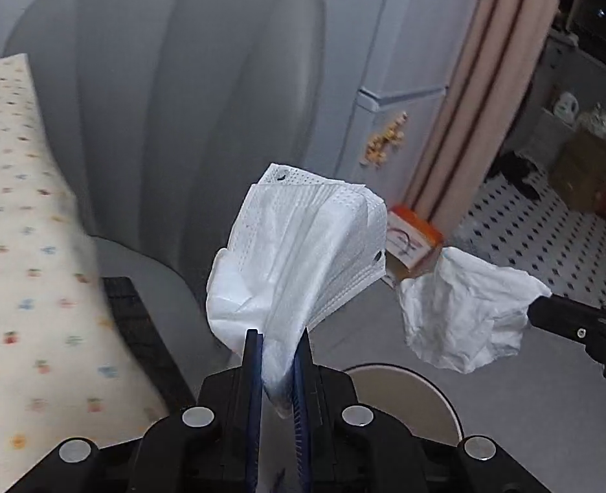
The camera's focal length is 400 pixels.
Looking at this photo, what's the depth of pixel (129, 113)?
Maybe 484 millimeters.
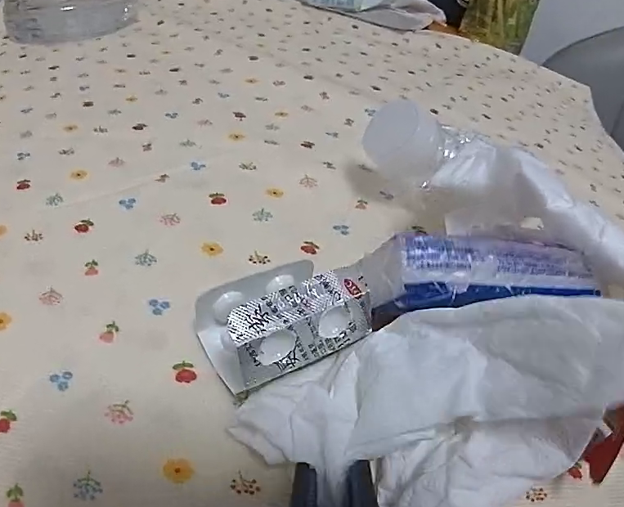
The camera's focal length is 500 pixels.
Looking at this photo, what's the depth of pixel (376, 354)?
Maybe 124 millimeters.
